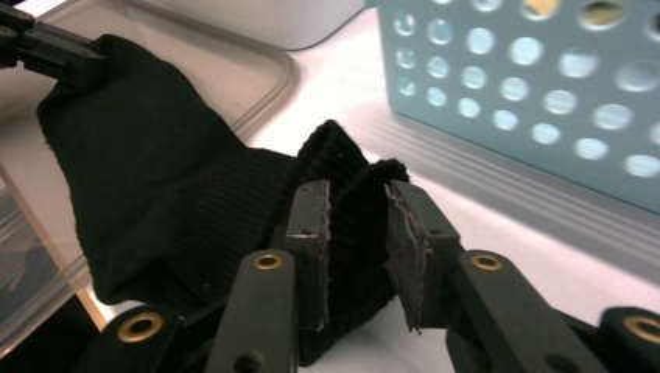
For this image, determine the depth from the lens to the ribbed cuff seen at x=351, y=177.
10.1 cm.
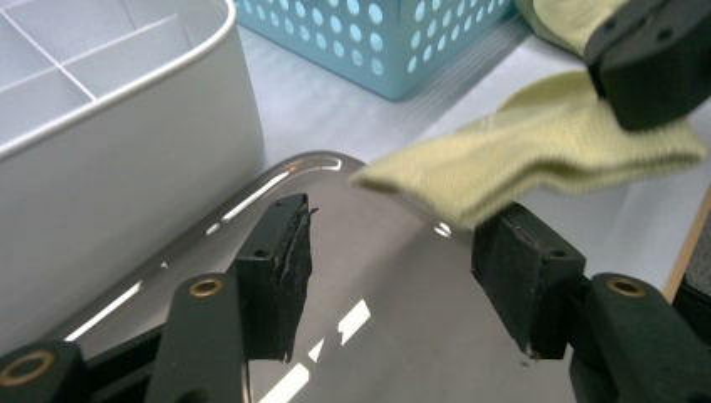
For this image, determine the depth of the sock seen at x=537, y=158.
8.9 cm.
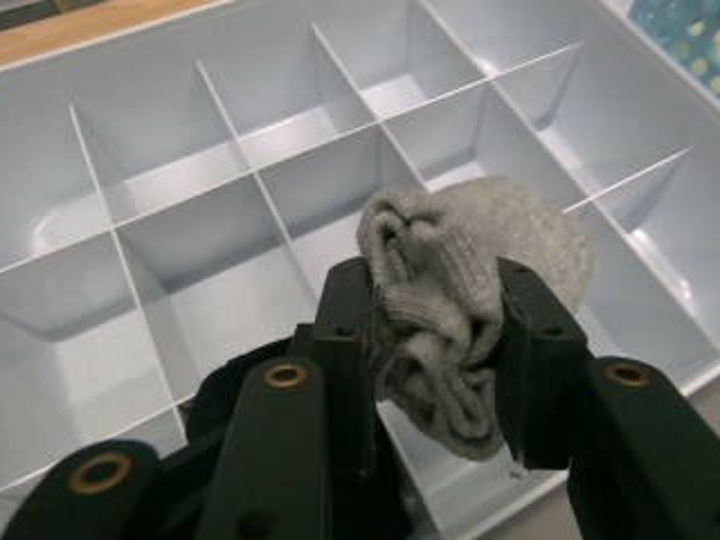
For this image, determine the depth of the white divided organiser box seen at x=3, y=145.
22.7 cm.
